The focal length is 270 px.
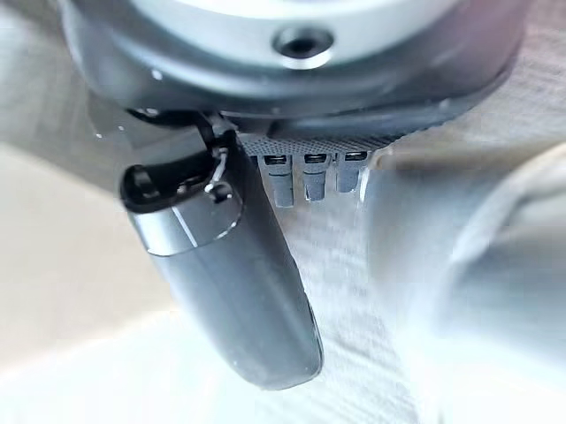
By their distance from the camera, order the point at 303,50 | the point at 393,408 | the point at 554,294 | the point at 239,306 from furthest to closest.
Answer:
the point at 393,408, the point at 554,294, the point at 239,306, the point at 303,50

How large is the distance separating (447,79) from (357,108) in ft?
0.057

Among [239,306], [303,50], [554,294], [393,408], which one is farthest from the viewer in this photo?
[393,408]

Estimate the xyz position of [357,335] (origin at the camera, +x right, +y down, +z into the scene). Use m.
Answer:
(0.173, 0.261, 0.607)

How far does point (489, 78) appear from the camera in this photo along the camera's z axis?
56mm

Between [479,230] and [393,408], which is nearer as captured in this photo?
[479,230]

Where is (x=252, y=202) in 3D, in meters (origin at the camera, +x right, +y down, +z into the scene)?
(-0.008, -0.005, 0.068)

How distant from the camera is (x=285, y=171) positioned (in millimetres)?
125

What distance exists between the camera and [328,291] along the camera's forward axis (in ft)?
2.041

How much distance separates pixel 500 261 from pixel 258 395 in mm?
702

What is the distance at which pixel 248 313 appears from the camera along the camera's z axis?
75 mm

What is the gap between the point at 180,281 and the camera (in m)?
0.068

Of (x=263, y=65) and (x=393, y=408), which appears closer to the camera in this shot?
(x=263, y=65)

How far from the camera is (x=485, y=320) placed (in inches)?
5.44

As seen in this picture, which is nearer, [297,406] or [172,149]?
[172,149]

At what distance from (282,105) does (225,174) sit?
1.9 centimetres

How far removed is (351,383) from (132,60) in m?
0.720

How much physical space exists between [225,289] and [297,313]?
0.029 m

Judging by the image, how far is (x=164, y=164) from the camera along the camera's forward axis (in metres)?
0.061

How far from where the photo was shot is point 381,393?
1.955ft

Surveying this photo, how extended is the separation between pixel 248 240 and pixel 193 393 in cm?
84.0

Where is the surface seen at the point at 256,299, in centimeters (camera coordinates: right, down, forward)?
(-0.7, 2.2, 7.5)

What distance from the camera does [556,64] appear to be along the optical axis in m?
0.502
